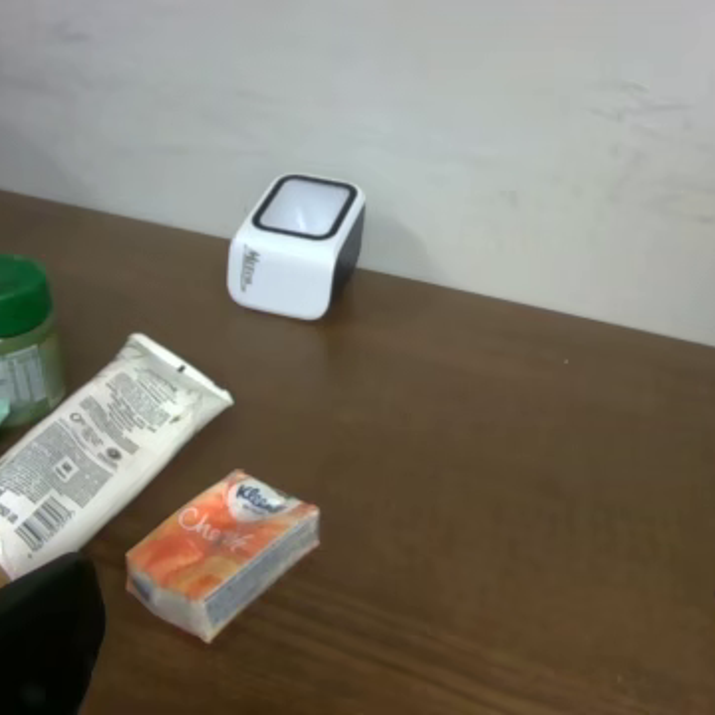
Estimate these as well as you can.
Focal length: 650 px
distance, fingertips to the orange tissue pack: 213 mm
